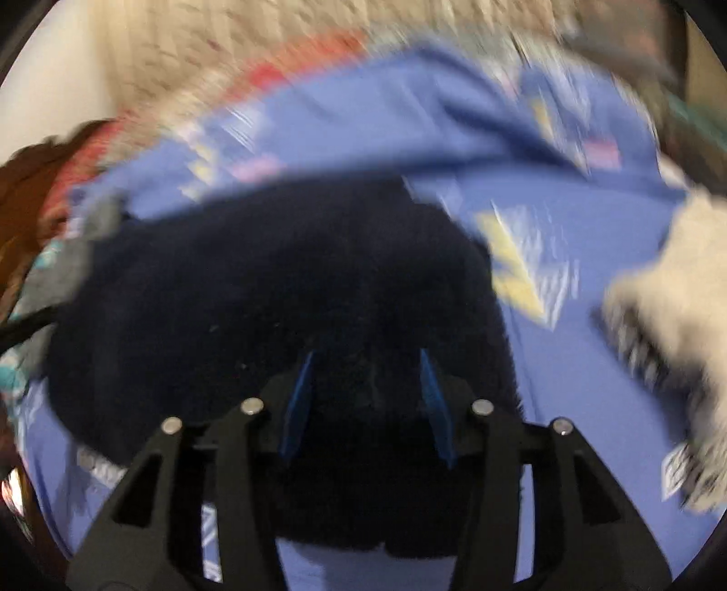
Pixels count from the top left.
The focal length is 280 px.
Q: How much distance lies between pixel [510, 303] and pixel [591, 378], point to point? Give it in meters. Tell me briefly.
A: The actual distance between pixel [510, 303] and pixel [591, 378] is close to 0.096 m.
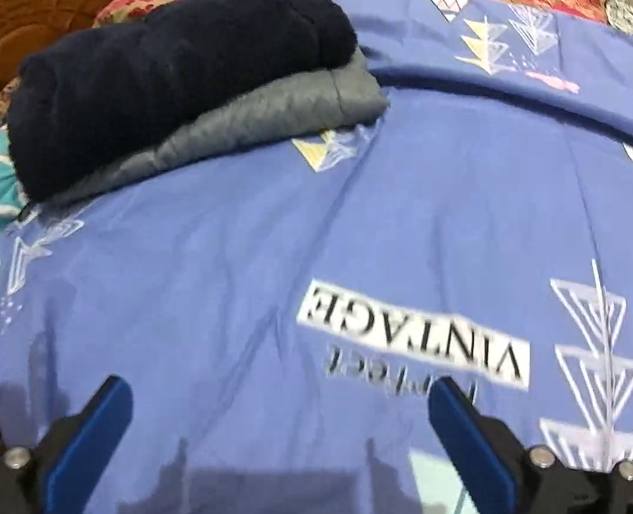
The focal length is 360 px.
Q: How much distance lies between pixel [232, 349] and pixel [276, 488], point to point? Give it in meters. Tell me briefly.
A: The actual distance between pixel [232, 349] and pixel [276, 488] is close to 0.096 m.
